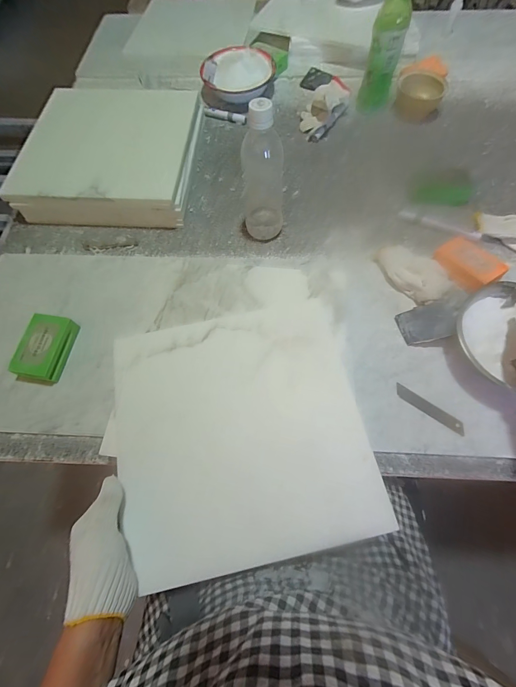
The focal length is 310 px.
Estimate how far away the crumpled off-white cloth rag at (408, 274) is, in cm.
50.2
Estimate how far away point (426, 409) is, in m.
0.43
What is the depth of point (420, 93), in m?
0.62
